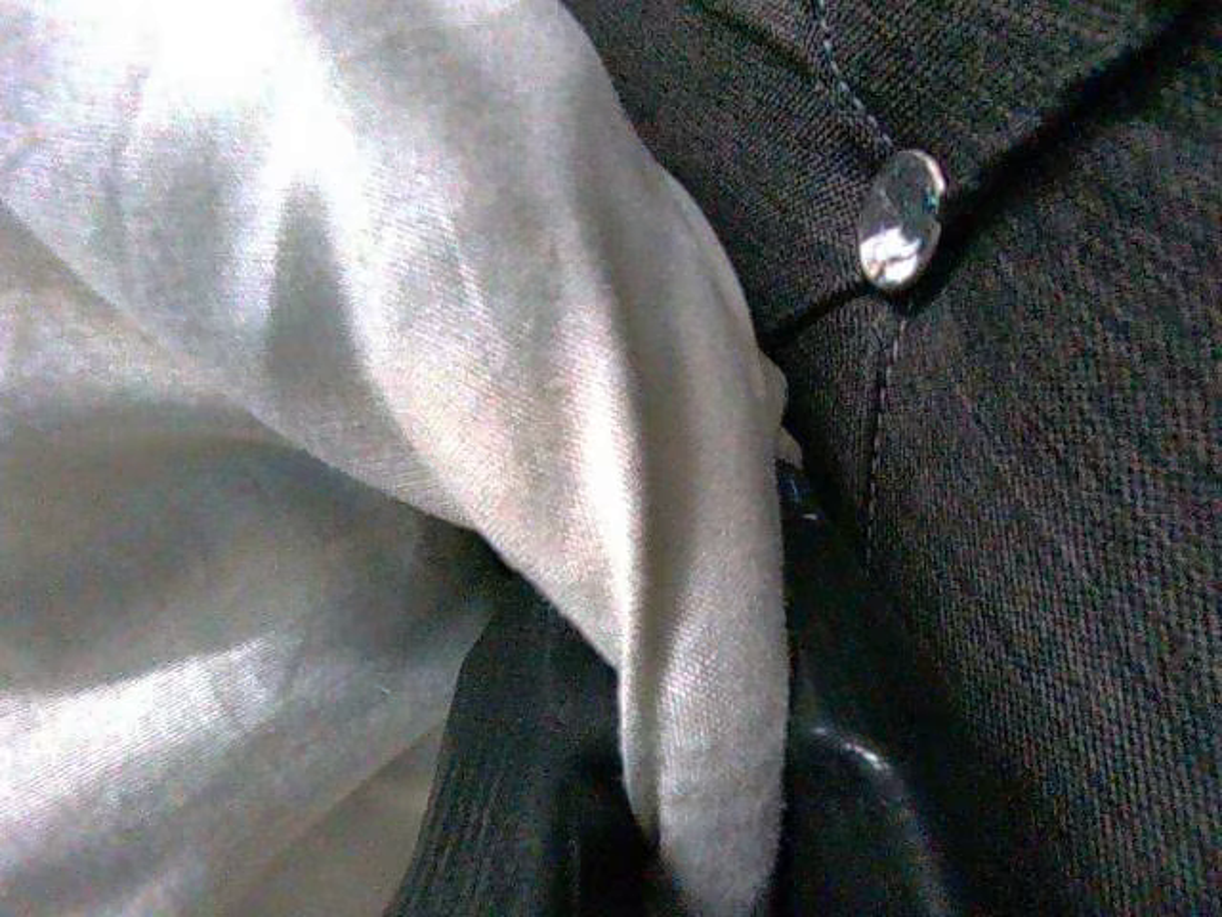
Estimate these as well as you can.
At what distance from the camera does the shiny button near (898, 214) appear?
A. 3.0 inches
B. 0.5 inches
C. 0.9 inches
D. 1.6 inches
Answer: A
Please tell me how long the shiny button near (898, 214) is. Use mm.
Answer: 14 millimeters
